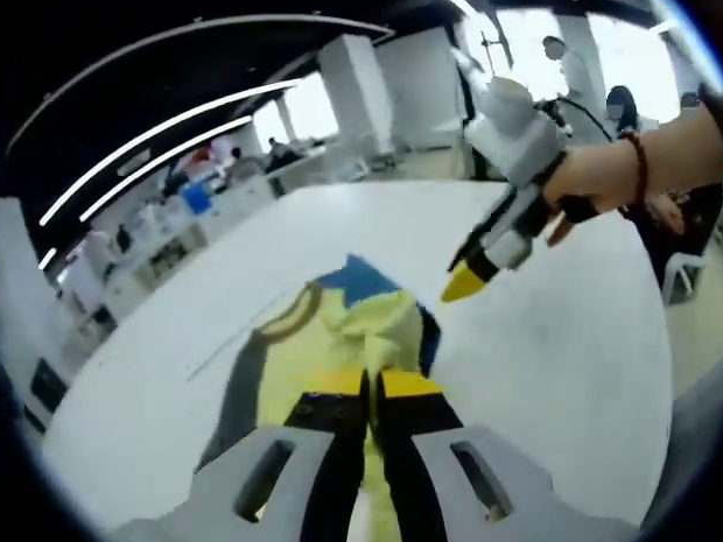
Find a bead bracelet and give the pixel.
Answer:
(643, 170)

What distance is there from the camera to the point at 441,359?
22.3 cm

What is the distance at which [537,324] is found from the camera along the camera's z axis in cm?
21.0

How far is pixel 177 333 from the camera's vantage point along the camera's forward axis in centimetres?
40.3

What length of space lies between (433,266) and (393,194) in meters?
0.355

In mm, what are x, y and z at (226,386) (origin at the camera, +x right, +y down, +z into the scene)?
(-180, 154, 269)

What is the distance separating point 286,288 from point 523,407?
0.386 m

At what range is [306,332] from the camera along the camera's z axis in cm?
30.7

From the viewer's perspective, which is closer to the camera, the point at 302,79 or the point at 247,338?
the point at 247,338

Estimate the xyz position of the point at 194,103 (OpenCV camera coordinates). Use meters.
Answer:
(-3.232, -3.135, 3.064)

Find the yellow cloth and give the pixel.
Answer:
(378,328)

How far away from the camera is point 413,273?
35.0cm

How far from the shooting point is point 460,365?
8.27 inches

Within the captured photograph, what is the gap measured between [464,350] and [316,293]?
0.746 feet

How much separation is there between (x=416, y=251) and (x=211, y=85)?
496.4 cm

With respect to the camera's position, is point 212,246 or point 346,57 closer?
point 212,246

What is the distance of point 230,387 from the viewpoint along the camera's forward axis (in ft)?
0.845

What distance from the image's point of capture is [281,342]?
0.304 meters

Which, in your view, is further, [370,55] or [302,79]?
[302,79]
